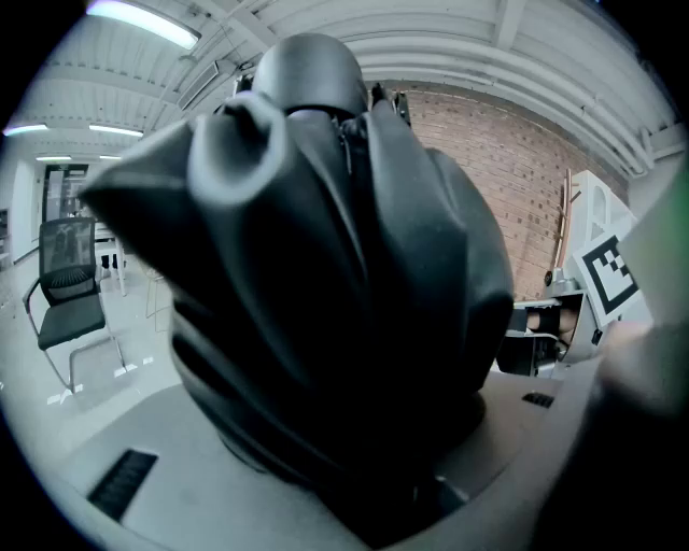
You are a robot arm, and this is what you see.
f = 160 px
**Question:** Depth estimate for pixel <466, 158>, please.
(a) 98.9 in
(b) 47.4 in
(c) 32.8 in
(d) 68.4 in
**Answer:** (c) 32.8 in

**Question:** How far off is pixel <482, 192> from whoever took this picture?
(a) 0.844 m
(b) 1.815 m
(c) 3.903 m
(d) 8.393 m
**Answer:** (a) 0.844 m

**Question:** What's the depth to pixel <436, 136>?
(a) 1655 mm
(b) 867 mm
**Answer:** (b) 867 mm

